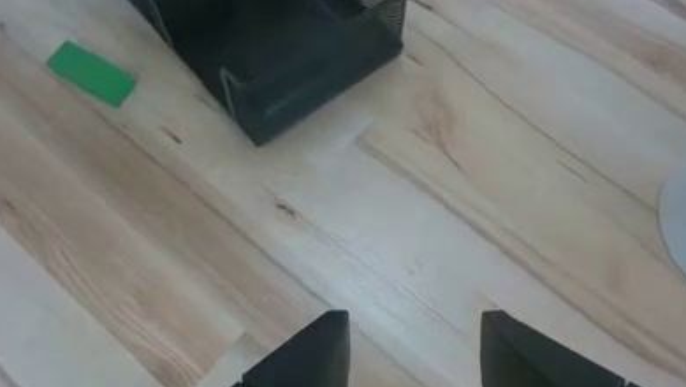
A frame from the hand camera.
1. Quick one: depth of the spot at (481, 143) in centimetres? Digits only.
31.4
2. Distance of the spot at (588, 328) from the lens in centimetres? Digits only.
27.0
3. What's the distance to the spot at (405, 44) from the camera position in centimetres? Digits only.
34.3
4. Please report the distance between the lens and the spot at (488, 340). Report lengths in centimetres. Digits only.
9.8
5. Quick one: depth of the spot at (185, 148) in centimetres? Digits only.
31.5
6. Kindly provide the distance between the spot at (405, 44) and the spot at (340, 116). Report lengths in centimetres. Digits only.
6.3
